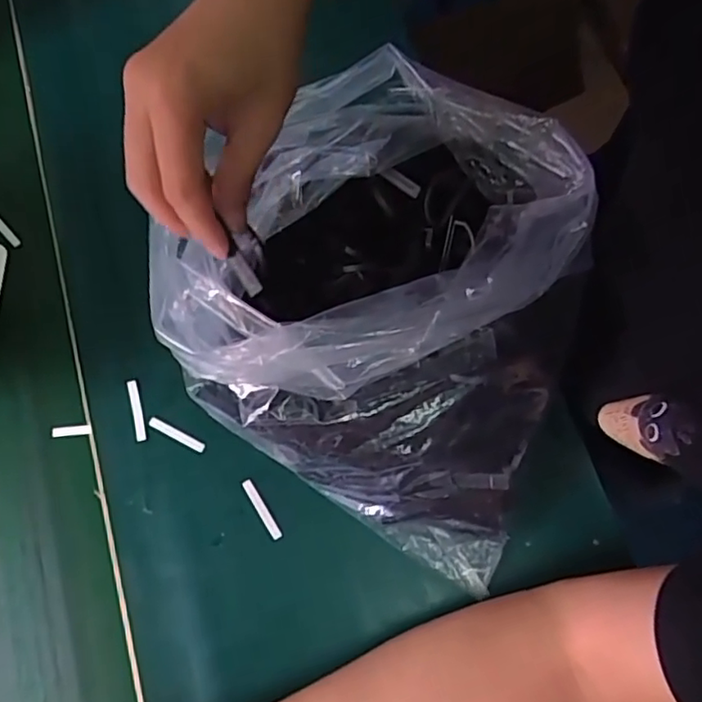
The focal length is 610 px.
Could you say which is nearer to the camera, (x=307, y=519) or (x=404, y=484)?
(x=404, y=484)

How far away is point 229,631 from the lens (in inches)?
16.07

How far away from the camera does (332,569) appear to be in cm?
42.0

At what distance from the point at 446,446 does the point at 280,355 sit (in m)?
0.12

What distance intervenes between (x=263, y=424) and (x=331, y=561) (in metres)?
0.12

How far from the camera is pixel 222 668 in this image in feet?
1.32

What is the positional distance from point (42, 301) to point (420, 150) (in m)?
0.33

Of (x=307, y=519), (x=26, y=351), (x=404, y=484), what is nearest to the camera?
(x=404, y=484)

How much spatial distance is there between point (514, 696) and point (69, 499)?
0.34 m

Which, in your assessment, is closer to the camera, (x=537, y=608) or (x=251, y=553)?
(x=537, y=608)

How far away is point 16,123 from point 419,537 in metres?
0.55

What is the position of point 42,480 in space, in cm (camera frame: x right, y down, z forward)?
(-23.2, 9.7, 45.7)

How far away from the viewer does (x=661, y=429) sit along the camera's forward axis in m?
0.33

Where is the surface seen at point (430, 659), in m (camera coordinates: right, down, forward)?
(0.046, 0.179, 0.353)

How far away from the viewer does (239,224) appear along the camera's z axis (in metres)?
0.31

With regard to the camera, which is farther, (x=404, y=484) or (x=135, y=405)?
(x=135, y=405)

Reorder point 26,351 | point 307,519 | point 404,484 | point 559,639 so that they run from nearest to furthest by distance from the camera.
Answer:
point 559,639
point 404,484
point 307,519
point 26,351

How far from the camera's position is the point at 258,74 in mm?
278

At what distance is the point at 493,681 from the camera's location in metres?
0.34

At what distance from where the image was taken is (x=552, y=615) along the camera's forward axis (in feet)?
1.13

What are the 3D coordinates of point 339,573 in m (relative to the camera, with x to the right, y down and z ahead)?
(-0.008, 0.153, 0.420)

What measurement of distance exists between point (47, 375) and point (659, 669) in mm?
454

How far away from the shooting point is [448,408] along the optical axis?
0.37 metres
